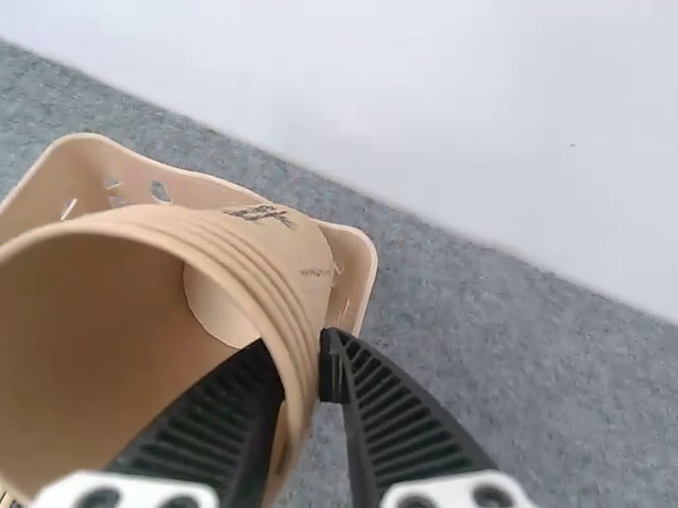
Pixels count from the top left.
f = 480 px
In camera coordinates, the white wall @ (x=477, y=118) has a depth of 33 cm.
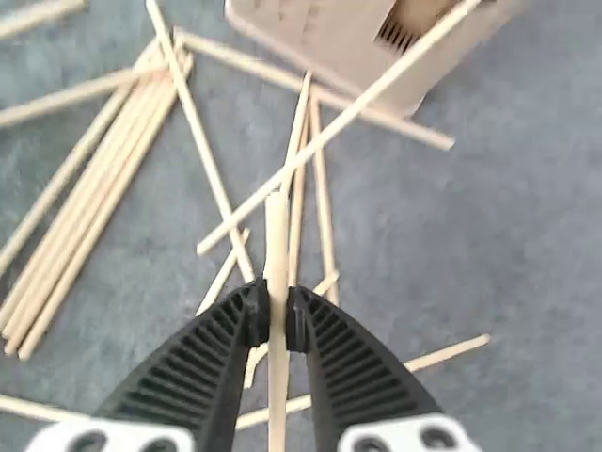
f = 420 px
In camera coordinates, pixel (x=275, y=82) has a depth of 27 cm.
